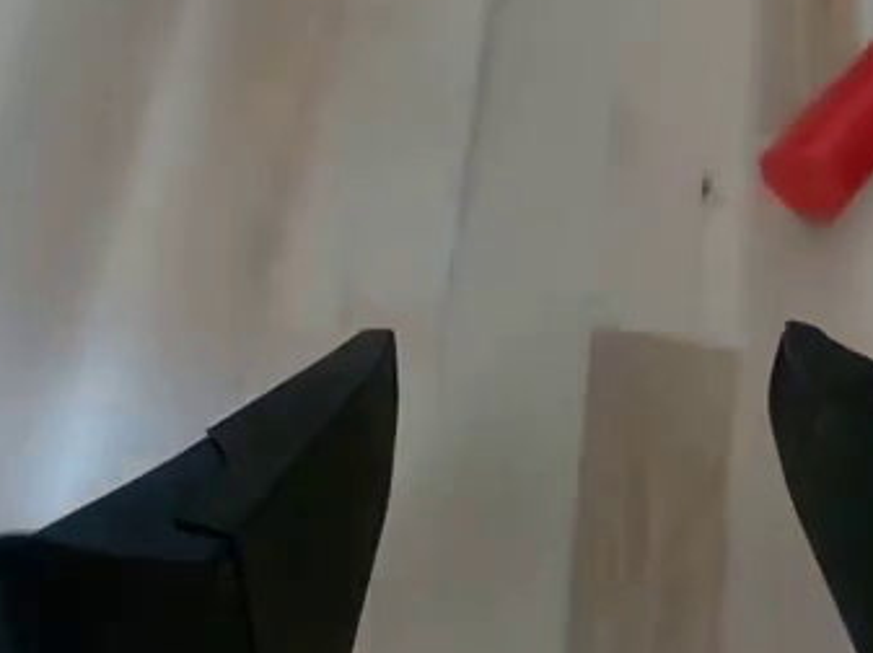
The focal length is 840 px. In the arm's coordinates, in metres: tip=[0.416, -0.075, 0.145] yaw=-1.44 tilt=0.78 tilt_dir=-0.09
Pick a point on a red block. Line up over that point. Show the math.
Red block: pixel (819, 164)
Where the gripper would land: (444, 483)
Offset right in the picture ≈ 0.106 m
Offset up in the picture ≈ 0.090 m
Picture right, in the arm's axes = (cos(yaw), sin(yaw)) = (cos(-1.44), sin(-1.44)) = (0.130, -0.991)
Picture up, in the arm's axes = (-sin(yaw), cos(yaw)) = (0.991, 0.130)
Move = offset right × picture right + offset up × picture up = 0.106 × (0.130, -0.991) + 0.090 × (0.991, 0.130) = (0.103, -0.093) m
New position = tip + move = (0.416, -0.075) + (0.103, -0.093) = (0.519, -0.168) m
Distance to move = √(0.103² + (-0.093)²) = 0.139 m
Lined up to begin with (within 0.02 m)? 0.139 ≥ 0.02, so no
